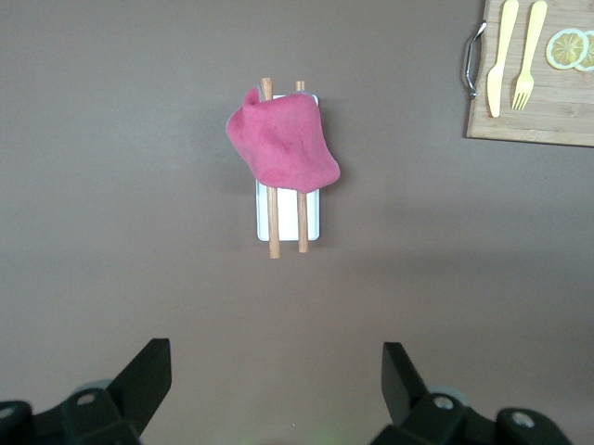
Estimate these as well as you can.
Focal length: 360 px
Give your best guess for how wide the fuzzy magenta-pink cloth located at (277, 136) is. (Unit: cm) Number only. 12.2
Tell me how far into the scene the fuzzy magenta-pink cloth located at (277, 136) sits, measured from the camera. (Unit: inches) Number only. 18.4
